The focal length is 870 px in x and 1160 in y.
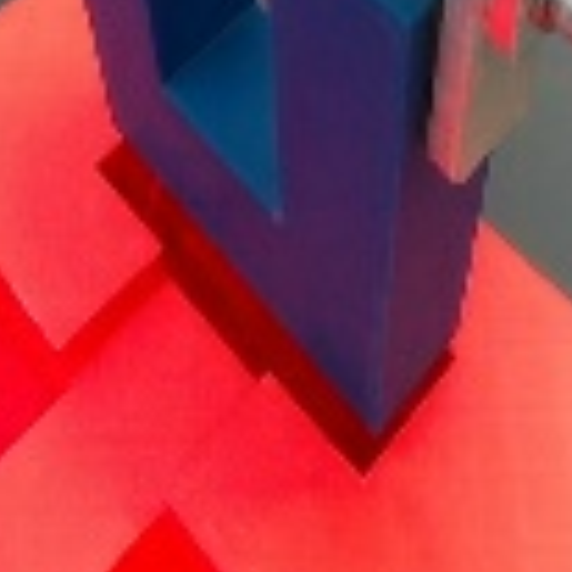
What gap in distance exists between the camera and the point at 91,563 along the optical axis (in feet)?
0.68

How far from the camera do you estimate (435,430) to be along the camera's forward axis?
20.5 centimetres

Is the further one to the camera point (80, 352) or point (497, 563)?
point (80, 352)

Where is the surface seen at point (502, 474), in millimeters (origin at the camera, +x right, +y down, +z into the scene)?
(50, 32, 200)

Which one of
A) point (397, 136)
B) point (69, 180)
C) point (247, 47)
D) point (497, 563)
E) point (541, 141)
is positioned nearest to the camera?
point (397, 136)

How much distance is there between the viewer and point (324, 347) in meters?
0.20

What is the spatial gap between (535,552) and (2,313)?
15.9cm

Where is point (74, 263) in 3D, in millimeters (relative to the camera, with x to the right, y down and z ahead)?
(-55, -5, 233)

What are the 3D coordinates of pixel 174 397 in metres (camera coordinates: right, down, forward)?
(-0.028, 0.021, 0.224)

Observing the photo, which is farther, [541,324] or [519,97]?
[541,324]

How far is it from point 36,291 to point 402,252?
110mm

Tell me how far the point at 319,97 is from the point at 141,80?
0.260ft

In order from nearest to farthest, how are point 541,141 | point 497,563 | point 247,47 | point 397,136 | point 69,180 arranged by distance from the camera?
point 397,136 → point 497,563 → point 247,47 → point 69,180 → point 541,141

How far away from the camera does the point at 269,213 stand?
0.636 ft

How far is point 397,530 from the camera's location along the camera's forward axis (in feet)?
0.64

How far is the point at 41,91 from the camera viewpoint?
10.30 inches

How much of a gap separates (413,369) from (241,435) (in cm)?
4.2

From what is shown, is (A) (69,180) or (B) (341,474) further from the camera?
(A) (69,180)

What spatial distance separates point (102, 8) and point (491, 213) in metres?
0.15

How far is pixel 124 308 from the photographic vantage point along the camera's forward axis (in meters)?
0.23

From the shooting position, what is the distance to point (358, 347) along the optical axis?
0.616 feet

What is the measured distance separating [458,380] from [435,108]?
0.09 metres

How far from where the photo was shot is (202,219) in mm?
228
